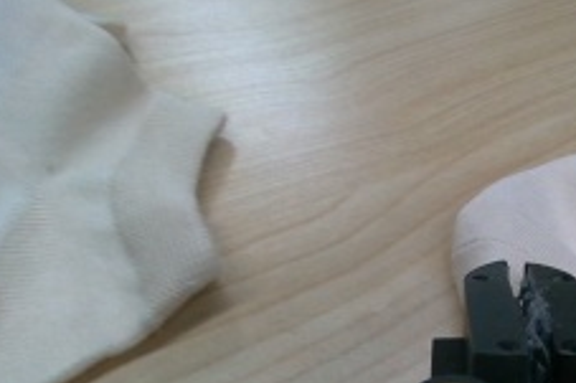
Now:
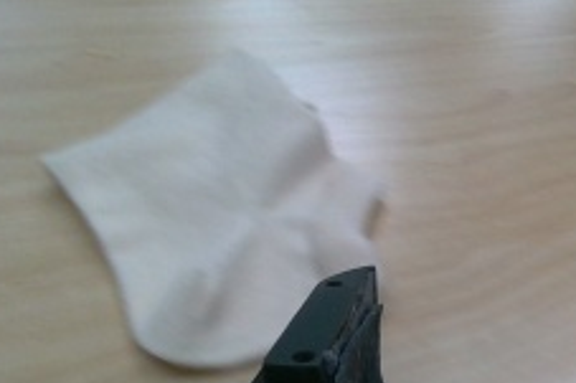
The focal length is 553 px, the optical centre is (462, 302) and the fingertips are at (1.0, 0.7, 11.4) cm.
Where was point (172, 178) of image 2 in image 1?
out of view
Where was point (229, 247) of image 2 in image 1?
out of view
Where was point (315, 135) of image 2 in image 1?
[112, 60]
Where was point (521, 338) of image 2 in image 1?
[421, 299]
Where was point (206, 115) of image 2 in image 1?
out of view
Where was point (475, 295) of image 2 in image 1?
[358, 250]
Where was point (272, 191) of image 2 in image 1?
[53, 147]
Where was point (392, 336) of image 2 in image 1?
[241, 324]
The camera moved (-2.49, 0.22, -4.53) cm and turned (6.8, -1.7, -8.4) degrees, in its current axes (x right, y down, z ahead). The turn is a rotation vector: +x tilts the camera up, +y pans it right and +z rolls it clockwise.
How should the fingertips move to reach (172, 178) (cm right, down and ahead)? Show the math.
Same point in image 1: out of view, so can't triangulate
Depth by eye ≈ 17.6 cm
Right of the camera = (x − centre x) × depth ÷ focal length = (172 − 462) × 17.6 ÷ 553 = -9.2 cm
Down from the camera = (y − centre y) × depth ÷ focal length = (178 − 302) × 17.6 ÷ 553 = -3.9 cm
From the fingertips = (right, down, depth) − fingertips = (-9.2, -3.9, 17.6) − (1.0, 0.7, 11.4) = (-10.2, -4.6, 6.2) cm
Between the fingers? no
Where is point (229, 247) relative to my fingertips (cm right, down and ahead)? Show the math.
Same point in image 1: out of view, so can't triangulate
Depth by eye ≈ 16.9 cm
Right of the camera = (x − centre x) × depth ÷ focal length = (229 − 462) × 16.9 ÷ 553 = -7.1 cm
Down from the camera = (y − centre y) × depth ÷ focal length = (247 − 302) × 16.9 ÷ 553 = -1.7 cm
From the fingertips = (right, down, depth) − fingertips = (-7.1, -1.7, 16.9) − (1.0, 0.7, 11.4) = (-8.1, -2.4, 5.5) cm
Between the fingers? no
